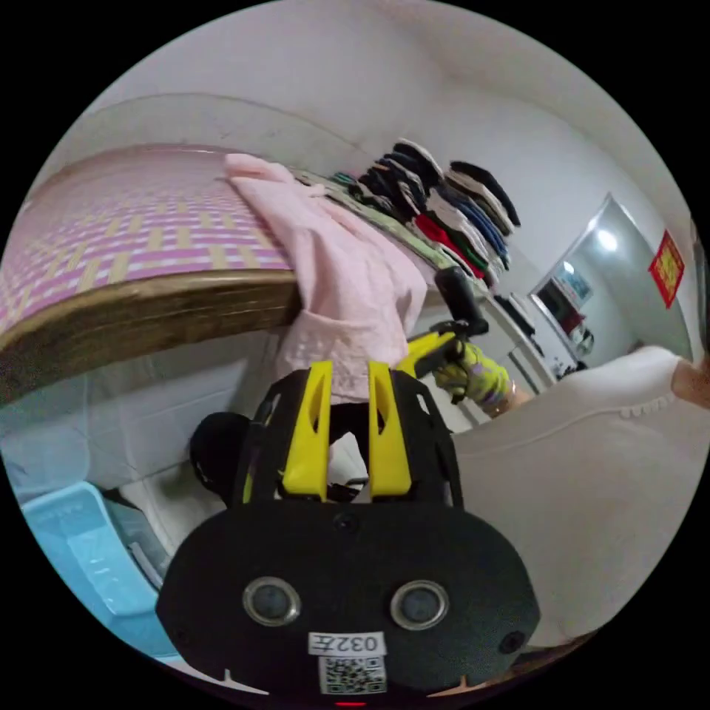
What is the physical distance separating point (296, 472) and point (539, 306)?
1.812 m

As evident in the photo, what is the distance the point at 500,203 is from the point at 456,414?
1246 mm

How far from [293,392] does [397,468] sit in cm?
5.7

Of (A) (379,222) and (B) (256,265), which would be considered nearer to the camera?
(B) (256,265)

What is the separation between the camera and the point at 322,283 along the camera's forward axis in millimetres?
193

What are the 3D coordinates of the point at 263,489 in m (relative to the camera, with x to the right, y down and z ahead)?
(-0.031, 0.042, 0.057)

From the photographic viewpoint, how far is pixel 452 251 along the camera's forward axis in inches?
25.75

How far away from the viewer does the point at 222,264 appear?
0.440ft

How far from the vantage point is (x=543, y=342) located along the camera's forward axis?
116.6 centimetres

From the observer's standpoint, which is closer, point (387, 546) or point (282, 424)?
point (387, 546)

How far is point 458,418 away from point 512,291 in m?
1.028

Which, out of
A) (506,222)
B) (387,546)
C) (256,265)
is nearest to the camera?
(387,546)

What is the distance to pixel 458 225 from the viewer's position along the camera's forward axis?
1.901 ft

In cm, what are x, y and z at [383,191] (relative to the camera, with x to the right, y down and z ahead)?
(11.0, -75.2, 72.6)

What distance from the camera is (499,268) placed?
931 mm

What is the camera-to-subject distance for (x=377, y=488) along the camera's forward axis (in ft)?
0.200

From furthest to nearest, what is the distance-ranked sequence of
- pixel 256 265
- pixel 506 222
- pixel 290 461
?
pixel 506 222 → pixel 256 265 → pixel 290 461

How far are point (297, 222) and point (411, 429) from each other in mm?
229

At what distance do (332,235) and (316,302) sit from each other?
0.097 m

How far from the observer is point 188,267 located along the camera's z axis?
115 mm

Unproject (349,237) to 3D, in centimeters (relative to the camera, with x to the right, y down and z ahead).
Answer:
(-1.2, -16.8, 25.2)

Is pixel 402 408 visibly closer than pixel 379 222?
Yes

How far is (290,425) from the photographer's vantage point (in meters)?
0.079
